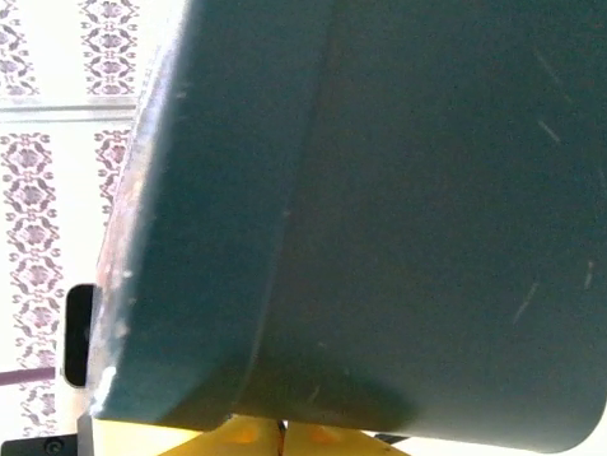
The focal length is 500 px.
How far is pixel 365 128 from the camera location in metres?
0.063

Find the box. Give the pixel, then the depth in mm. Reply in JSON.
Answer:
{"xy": [444, 166], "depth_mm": 65}

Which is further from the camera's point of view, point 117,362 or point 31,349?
point 31,349

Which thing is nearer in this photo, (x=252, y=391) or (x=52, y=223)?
(x=252, y=391)

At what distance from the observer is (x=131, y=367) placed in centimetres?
5.9

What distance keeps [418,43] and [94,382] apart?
6.1 cm

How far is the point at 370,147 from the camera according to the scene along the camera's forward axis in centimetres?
6.3

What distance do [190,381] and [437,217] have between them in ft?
0.124

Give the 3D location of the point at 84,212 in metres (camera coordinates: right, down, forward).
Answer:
(-0.329, -0.024, 0.736)

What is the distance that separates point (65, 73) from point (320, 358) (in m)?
0.740

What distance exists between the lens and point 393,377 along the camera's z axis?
68 millimetres

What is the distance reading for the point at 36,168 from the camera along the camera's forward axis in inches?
28.61

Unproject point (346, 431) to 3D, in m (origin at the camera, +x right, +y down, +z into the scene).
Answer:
(0.007, 0.033, 0.081)

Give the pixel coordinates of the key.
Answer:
[281, 423]

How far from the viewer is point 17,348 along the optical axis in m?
0.655

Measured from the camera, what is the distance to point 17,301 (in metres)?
0.671

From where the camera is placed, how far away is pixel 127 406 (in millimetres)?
62
